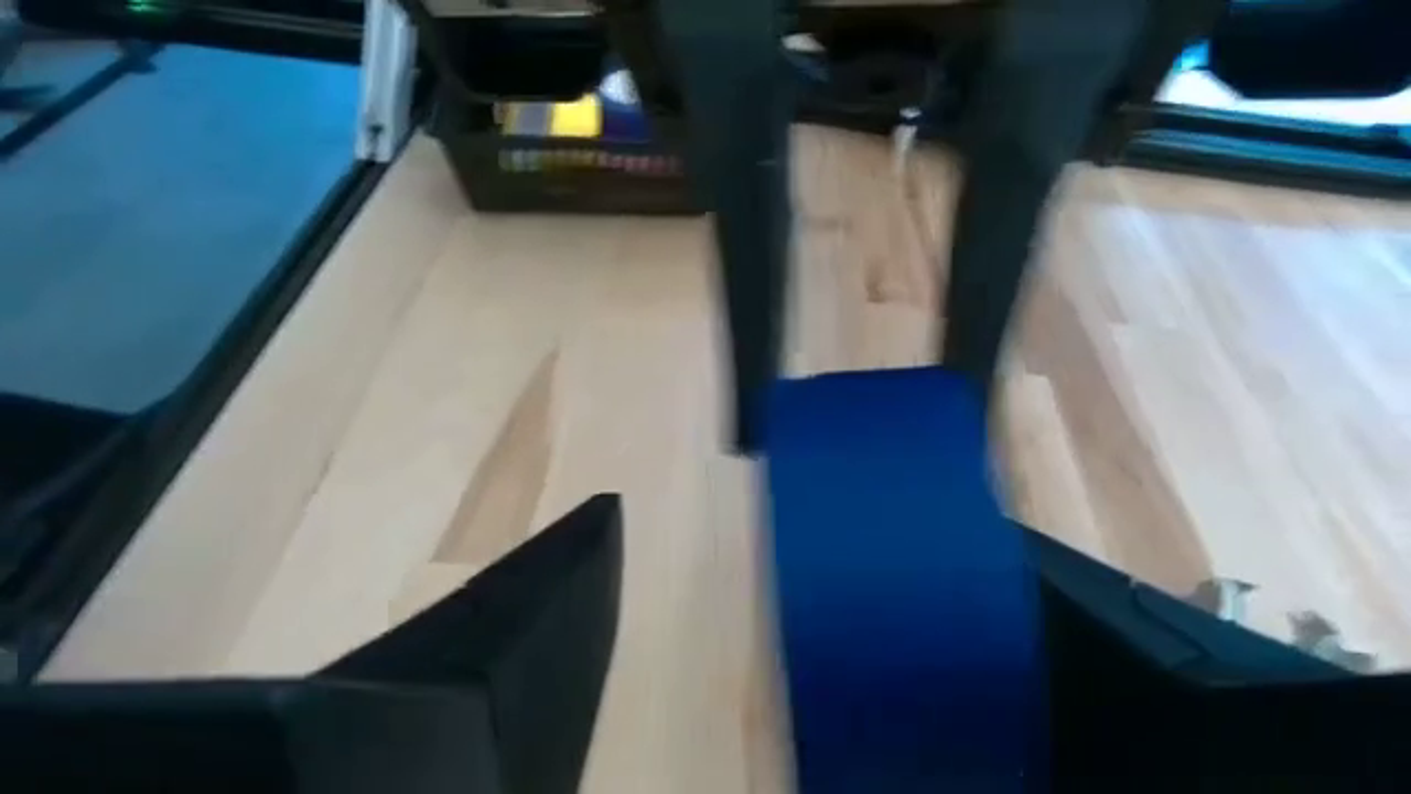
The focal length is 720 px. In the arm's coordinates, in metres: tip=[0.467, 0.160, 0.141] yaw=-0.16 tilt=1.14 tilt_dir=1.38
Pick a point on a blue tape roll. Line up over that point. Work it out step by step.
Blue tape roll: at (905, 581)
Going straight down, the gripper lands at: (791, 517)
Offset right in the image ≈ 0.006 m
Offset up in the image ≈ -0.026 m
Image right, in the arm's axes = (cos(yaw), sin(yaw)) = (cos(-0.16), sin(-0.16)) = (0.987, -0.159)
Image up, in the arm's axes = (-sin(yaw), cos(yaw)) = (0.159, 0.987)
Move = offset right × image right + offset up × image up = 0.006 × (0.987, -0.159) + (-0.026) × (0.159, 0.987) = (0.002, -0.027) m
New position = tip + move = (0.467, 0.160) + (0.002, -0.027) = (0.469, 0.133) m
Length of the move = √(0.002² + (-0.027)²) = 0.027 m
Lined up before moving (within 0.02 m)? 0.027 ≥ 0.02, so no
